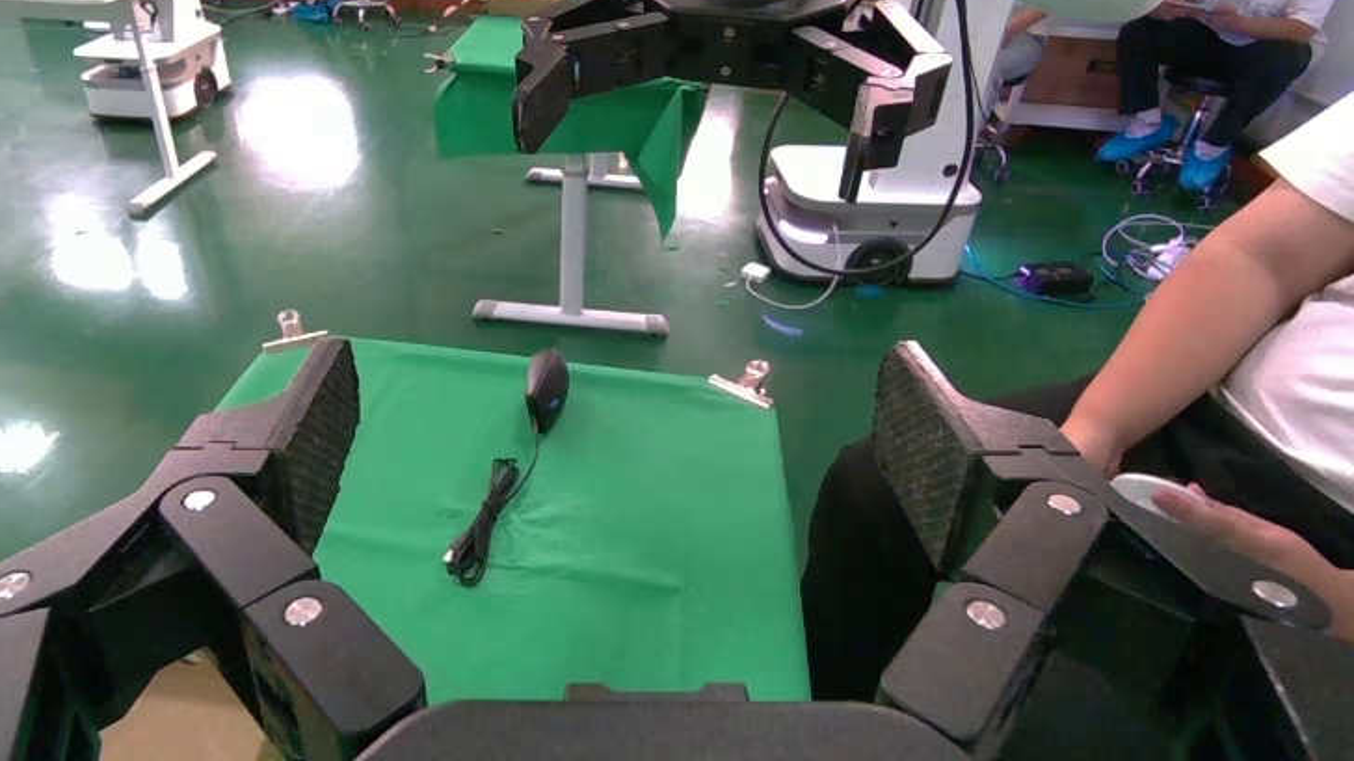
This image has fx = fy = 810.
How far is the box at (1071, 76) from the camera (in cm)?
298.6
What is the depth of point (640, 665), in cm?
63.6
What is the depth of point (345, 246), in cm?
268.9
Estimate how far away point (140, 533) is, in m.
0.104
